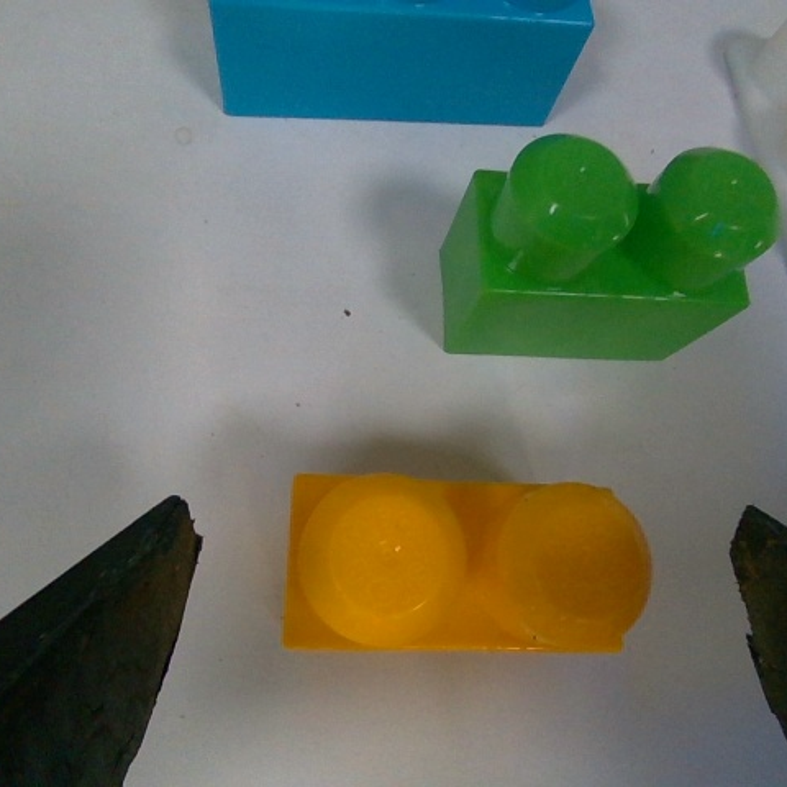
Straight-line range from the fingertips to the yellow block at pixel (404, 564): 0.012 meters.
